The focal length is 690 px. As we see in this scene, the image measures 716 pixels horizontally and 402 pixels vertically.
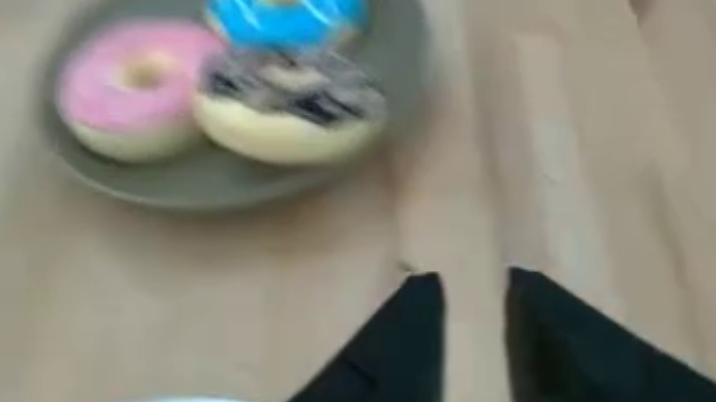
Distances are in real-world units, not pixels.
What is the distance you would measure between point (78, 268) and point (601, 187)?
0.772 ft

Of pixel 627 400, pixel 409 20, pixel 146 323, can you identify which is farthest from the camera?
pixel 409 20

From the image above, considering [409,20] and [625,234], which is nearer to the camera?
[625,234]

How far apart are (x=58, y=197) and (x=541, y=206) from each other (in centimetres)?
22.5

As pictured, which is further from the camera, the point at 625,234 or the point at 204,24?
the point at 204,24

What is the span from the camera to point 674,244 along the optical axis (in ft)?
0.949

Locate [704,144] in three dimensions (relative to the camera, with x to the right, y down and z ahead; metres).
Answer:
(0.164, -0.027, 0.315)

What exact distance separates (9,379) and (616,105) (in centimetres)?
29.3

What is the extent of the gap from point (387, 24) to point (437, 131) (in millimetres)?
63

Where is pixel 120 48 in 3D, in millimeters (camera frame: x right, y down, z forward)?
(-118, -77, 349)

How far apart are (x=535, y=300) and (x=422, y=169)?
0.232m

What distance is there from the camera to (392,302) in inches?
3.67

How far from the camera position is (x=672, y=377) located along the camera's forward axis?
0.226 feet

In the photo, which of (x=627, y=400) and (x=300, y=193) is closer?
(x=627, y=400)

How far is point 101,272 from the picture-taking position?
0.308m

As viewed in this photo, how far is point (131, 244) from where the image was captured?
315 millimetres

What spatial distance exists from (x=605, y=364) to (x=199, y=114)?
0.248m

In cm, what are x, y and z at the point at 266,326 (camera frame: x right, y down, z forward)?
(-3.7, 5.0, 28.6)

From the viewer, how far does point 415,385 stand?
0.070 m

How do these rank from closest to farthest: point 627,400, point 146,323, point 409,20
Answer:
point 627,400 < point 146,323 < point 409,20

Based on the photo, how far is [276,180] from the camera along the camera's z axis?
302mm

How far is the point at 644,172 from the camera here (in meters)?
0.310

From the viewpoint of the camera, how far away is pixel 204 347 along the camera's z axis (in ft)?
0.930
